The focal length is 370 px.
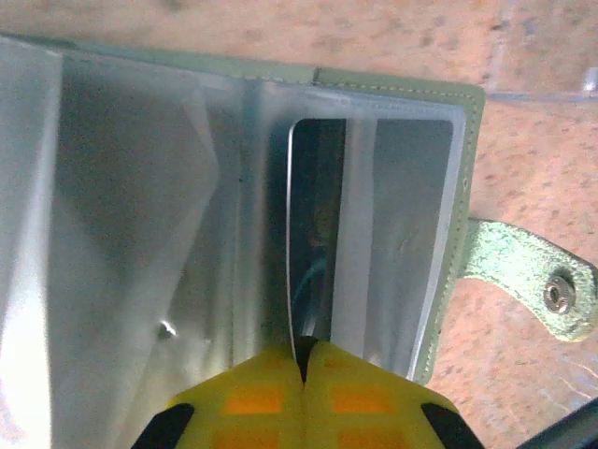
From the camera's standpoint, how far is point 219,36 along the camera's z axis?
0.069 m

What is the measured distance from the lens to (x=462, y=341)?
0.147 metres

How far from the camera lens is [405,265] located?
0.114 metres

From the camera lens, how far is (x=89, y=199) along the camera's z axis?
67mm

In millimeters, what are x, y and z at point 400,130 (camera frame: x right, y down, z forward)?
(27, -26, 97)

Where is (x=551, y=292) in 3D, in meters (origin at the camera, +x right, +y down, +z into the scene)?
(0.070, 0.018, 0.100)

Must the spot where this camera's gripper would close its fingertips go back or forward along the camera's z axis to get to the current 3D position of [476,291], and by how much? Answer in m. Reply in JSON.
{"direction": "forward", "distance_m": 0.048}

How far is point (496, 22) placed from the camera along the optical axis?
104 millimetres

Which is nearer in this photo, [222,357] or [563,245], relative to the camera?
[222,357]

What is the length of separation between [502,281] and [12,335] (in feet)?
0.416

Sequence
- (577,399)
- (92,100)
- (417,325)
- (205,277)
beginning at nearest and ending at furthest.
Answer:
(92,100)
(205,277)
(417,325)
(577,399)

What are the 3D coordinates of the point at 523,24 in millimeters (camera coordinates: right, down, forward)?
(67, -61, 109)

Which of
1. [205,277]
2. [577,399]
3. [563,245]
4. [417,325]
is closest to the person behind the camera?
[205,277]

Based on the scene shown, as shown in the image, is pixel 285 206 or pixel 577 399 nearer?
pixel 285 206

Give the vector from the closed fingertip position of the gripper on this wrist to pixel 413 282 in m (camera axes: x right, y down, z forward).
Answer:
(0.035, -0.017, 0.025)

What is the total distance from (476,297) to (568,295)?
47 millimetres

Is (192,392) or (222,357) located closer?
(192,392)

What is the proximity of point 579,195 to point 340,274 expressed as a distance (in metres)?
0.128

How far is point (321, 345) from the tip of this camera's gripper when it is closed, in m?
0.008

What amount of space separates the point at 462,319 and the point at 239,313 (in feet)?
0.311

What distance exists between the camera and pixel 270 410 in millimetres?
62

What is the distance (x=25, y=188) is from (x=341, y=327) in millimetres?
83

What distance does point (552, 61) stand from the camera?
0.399 ft

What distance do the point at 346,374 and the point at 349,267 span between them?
0.035m

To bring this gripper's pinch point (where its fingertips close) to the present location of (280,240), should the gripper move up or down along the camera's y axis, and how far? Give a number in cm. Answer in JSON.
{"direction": "up", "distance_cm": 3.2}

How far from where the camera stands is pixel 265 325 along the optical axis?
0.308ft

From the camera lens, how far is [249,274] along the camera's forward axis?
0.088 meters
